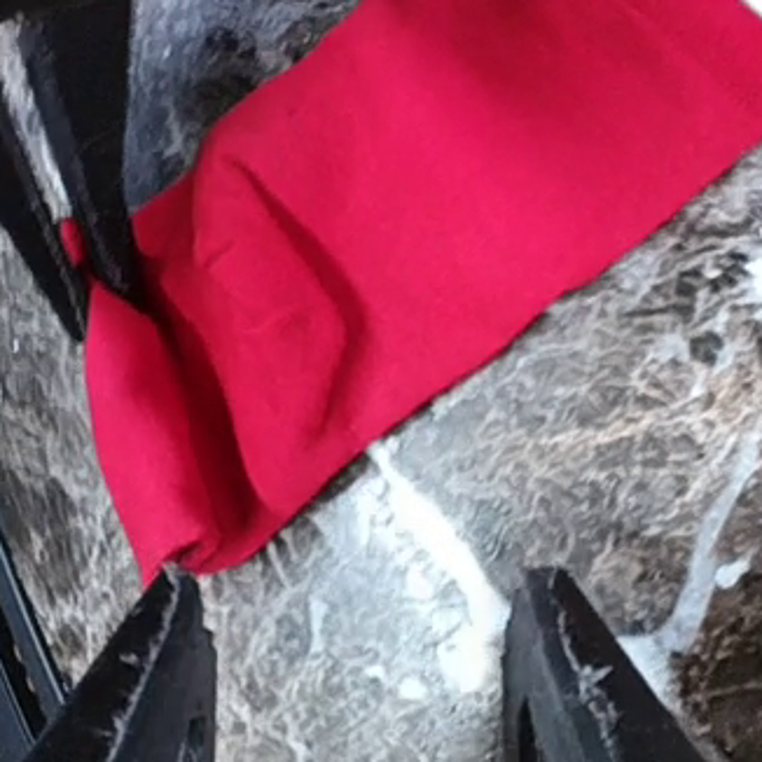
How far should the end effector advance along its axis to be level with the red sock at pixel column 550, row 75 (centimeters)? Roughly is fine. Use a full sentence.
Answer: The gripper's remaining advance to be level with the red sock at pixel column 550, row 75 is 9 centimeters.
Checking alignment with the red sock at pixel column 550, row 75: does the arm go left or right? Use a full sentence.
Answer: To center on the red sock at pixel column 550, row 75, the arm must translate right.
